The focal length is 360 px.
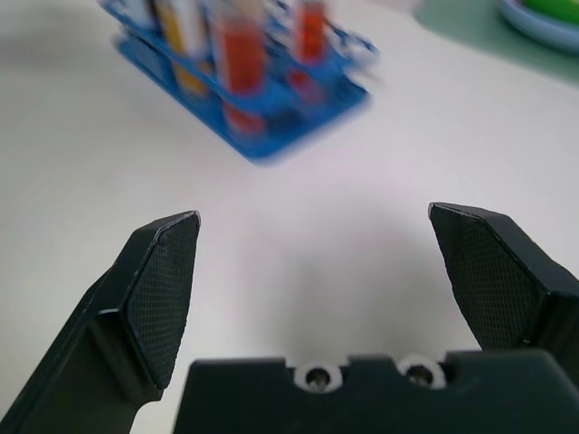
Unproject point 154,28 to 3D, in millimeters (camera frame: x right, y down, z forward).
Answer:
(-106, -152, 286)

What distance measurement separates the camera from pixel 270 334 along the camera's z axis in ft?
0.555

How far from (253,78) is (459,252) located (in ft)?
0.591

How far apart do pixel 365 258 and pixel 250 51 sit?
139 mm

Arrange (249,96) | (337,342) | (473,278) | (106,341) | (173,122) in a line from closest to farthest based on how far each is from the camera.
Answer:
(106,341) → (473,278) → (337,342) → (249,96) → (173,122)

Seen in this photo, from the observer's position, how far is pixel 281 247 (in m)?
0.203

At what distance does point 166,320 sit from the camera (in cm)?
7.6

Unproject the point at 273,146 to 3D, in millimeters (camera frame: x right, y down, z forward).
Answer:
(-8, -50, 258)

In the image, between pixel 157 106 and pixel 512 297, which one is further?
pixel 157 106

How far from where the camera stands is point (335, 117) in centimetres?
28.1

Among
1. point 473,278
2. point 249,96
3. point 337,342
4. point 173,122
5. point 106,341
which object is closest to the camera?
point 106,341

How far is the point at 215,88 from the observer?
9.53 inches

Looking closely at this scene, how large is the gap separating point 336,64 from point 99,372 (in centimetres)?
24.6

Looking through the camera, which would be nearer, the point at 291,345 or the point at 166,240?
the point at 166,240

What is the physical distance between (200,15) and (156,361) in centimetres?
24.6

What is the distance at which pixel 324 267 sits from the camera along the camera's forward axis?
19.3 cm

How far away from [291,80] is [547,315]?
0.757 ft

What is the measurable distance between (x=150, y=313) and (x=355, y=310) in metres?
0.125

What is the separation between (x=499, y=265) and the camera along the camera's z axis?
0.236 ft

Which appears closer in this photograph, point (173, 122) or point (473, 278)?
point (473, 278)

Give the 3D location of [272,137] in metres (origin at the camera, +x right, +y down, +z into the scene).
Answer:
(-0.009, -0.058, 0.263)

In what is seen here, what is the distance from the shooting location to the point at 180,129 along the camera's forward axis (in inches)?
10.96

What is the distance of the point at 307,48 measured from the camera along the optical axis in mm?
249
